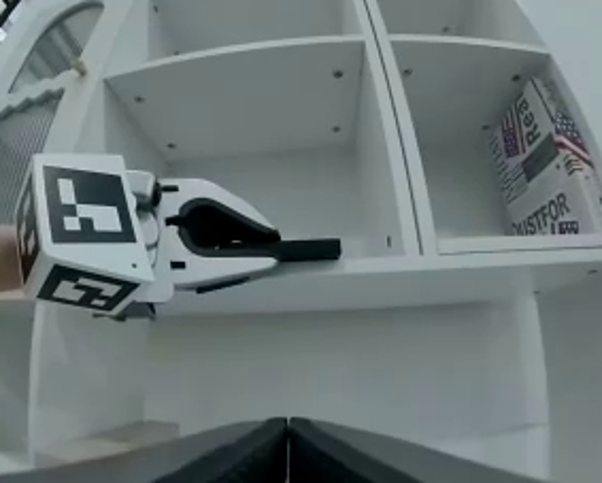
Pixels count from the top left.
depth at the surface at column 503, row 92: 47.3 centimeters.
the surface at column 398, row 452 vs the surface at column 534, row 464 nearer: The surface at column 398, row 452.
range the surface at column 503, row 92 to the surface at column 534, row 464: 65.0 centimeters.
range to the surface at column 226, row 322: 55.0 centimeters.
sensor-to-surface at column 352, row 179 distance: 60.7 centimeters.
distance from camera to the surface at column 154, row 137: 56.4 centimeters.
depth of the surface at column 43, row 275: 14.6 centimeters.
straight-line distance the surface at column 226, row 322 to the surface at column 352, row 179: 35.3 centimeters.
